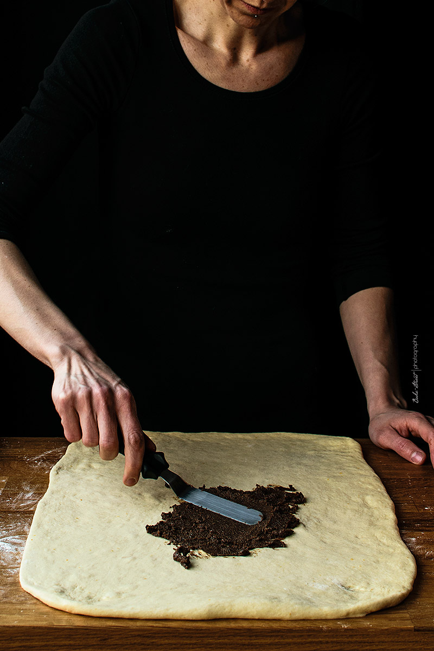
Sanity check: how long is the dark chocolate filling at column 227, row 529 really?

~18.8 centimetres

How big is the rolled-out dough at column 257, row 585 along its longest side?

~42.7 centimetres

